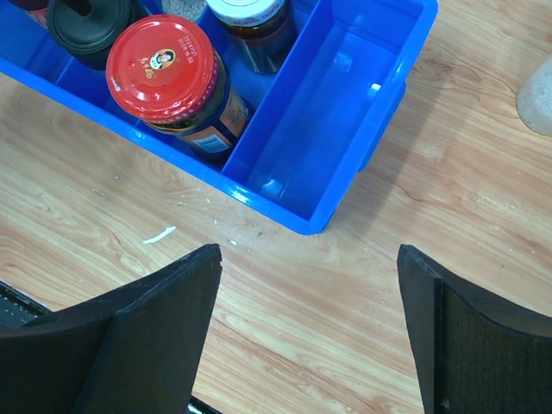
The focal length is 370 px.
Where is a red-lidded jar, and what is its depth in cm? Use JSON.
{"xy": [169, 85], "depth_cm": 21.2}
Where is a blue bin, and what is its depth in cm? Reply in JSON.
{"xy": [327, 103], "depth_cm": 34.9}
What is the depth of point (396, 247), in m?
0.332
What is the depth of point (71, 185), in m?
0.361
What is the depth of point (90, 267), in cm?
34.9
